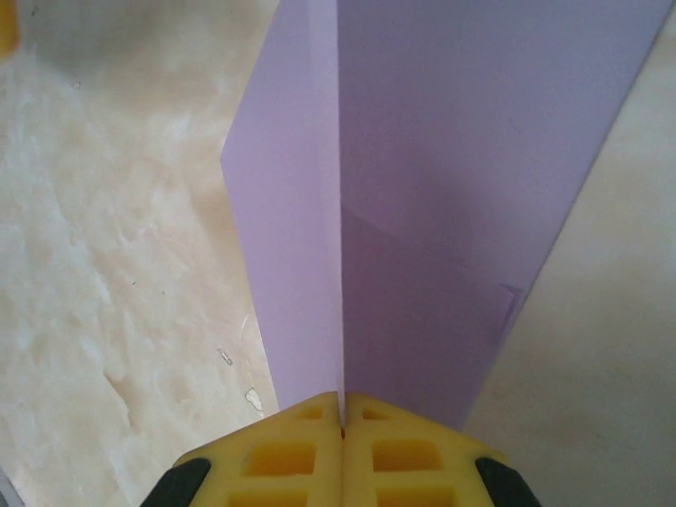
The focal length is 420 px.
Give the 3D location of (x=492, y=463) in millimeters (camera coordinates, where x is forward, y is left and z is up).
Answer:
(63, -24, -31)

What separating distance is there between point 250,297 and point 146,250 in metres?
0.052

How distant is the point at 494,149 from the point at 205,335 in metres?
0.102

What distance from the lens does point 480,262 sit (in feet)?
0.312

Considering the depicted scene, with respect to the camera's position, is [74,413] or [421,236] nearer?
[421,236]

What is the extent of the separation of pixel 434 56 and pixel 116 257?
0.434ft

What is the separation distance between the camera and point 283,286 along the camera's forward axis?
12.1 centimetres

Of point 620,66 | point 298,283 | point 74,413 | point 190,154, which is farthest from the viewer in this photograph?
point 74,413

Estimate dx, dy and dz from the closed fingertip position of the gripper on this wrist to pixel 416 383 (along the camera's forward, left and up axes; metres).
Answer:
(0.007, -0.018, 0.005)

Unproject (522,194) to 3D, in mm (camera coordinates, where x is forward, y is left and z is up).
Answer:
(91, -41, 14)

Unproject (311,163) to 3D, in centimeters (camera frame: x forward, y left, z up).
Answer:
(11.8, 0.8, 2.7)

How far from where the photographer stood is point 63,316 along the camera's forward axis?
0.572ft

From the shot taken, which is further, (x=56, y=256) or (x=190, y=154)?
(x=56, y=256)

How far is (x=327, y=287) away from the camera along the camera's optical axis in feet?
0.373

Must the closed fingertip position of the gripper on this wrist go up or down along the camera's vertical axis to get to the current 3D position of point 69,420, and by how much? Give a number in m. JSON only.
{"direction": "down", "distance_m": 0.032}

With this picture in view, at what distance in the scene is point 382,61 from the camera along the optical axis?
0.355 feet

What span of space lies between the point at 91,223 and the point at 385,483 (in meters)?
0.160

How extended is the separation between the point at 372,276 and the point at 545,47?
65 mm

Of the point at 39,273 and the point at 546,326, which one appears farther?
the point at 39,273

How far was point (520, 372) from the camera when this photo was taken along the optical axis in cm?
9.0

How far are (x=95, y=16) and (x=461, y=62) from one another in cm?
16.0

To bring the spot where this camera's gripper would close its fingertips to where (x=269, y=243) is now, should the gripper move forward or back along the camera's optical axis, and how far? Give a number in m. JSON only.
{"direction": "forward", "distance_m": 0.030}

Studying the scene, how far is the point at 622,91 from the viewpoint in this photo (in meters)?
0.083

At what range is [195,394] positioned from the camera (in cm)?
13.6

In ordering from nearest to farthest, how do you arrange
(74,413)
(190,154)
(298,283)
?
(298,283)
(190,154)
(74,413)

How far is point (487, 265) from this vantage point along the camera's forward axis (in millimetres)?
94

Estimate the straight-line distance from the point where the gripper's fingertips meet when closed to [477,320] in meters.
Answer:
0.038
